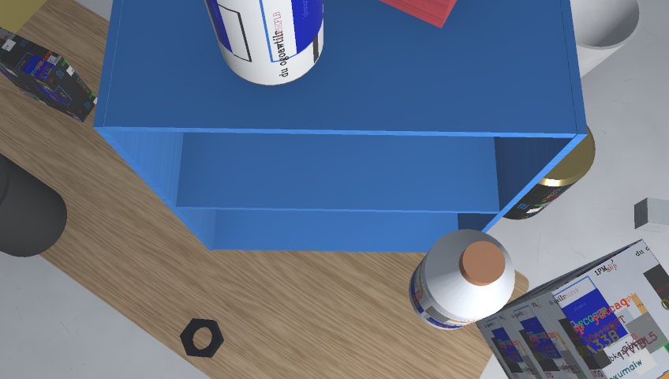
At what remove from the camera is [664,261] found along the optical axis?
0.554m

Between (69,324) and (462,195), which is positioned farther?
(69,324)

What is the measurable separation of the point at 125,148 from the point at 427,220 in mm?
321

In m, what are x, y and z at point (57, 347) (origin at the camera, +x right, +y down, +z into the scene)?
(-0.252, 0.144, 0.527)

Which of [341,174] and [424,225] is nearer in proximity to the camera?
[341,174]

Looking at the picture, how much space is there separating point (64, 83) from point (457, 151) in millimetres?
368

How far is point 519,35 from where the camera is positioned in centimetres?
30.3

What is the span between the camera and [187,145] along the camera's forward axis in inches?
17.04

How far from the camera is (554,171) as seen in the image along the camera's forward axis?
0.465m

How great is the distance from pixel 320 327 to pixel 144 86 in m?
0.310

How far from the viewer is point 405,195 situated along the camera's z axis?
16.58 inches

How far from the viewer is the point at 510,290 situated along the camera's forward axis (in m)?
0.440

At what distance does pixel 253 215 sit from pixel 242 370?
0.144 meters

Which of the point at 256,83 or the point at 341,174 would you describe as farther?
the point at 341,174

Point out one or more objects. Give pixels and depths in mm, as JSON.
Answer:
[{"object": "cube", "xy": [652, 215], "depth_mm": 542}, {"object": "box", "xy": [44, 76], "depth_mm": 514}]

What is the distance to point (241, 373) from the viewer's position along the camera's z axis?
1.704 ft

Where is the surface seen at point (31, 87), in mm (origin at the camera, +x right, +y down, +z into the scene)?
(-293, -99, 559)

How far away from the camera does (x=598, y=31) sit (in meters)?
0.591
